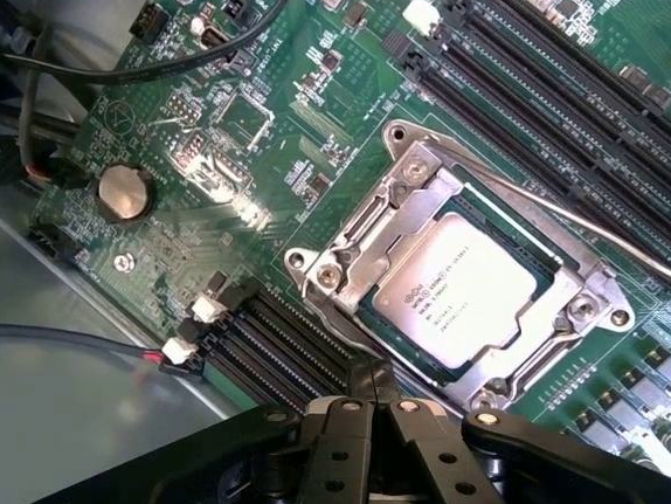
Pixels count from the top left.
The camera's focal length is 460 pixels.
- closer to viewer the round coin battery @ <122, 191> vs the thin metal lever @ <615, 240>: the thin metal lever
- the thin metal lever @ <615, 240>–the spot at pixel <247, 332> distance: 12 centimetres
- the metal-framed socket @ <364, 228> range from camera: 15 centimetres
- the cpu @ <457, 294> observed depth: 15 centimetres
